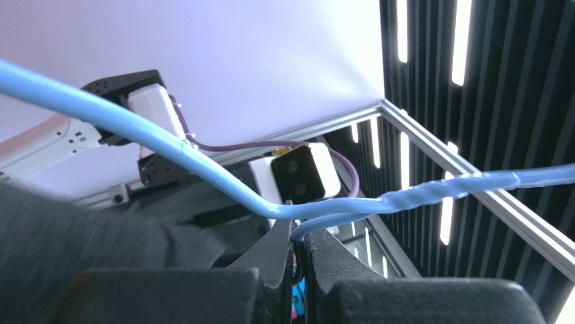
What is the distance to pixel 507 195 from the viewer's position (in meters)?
0.511

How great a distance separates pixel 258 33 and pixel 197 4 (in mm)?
135

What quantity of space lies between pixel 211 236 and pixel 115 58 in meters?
0.618

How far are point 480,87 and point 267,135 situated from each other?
1.837 m

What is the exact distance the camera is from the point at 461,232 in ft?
9.775

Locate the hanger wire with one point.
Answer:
(204, 172)

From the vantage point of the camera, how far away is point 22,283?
0.120m

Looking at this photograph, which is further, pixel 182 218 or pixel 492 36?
pixel 492 36

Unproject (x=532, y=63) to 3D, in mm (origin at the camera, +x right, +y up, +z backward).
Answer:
(1323, 533, -1662)

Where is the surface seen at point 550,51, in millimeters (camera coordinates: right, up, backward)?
(1402, 587, -1638)

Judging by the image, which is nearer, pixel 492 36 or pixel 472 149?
pixel 492 36

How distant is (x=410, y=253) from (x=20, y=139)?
4512mm

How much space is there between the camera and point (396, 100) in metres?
3.336

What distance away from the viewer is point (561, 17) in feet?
5.074

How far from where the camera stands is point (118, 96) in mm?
458

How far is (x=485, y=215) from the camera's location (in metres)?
2.539

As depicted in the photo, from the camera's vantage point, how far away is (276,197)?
245mm

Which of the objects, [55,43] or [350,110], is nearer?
[55,43]
